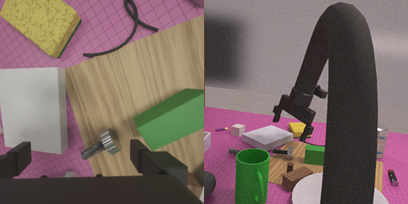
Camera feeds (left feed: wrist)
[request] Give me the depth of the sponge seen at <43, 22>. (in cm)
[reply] about 17.2 centimetres
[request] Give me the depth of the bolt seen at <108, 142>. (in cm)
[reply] about 17.4 centimetres
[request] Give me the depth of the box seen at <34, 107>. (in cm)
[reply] about 19.5 centimetres
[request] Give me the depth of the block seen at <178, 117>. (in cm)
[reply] about 14.2 centimetres
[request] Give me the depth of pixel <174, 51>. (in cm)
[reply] about 17.7 centimetres
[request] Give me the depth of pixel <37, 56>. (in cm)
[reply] about 21.0 centimetres
